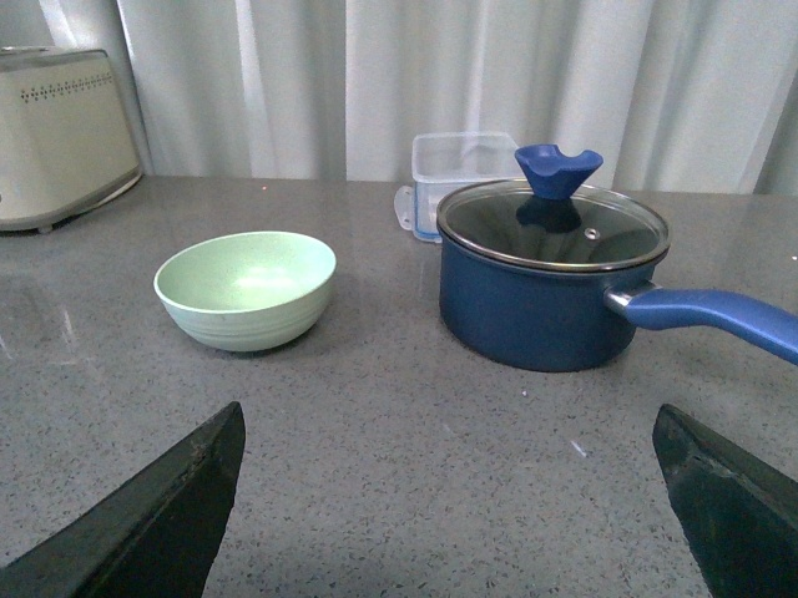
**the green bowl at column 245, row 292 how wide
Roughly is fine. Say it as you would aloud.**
twelve centimetres

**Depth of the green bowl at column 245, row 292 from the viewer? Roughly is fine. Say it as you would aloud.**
forty-three centimetres

